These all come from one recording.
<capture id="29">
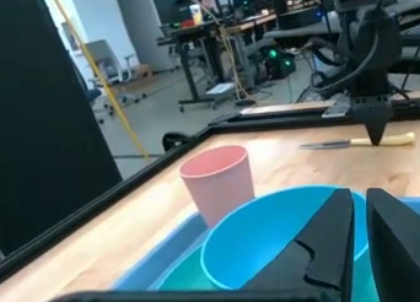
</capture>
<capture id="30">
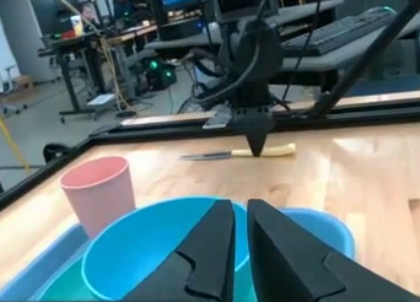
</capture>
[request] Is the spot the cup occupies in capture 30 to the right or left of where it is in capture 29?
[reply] left
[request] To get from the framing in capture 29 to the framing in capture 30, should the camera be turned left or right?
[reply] right
